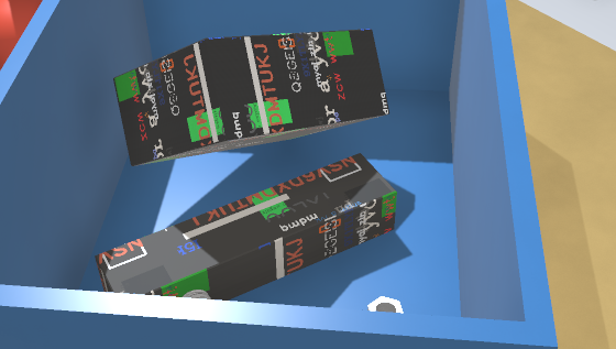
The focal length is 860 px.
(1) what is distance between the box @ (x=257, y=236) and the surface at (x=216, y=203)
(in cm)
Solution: 8.3 cm
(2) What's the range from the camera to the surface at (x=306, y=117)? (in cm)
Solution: 52.4 cm
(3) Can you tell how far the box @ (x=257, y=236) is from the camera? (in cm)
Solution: 52.6 cm
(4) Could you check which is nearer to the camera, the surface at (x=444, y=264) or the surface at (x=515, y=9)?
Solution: The surface at (x=444, y=264)
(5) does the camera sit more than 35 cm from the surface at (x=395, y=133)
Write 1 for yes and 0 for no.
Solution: 1
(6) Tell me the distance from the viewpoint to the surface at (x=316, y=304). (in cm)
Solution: 53.3 cm
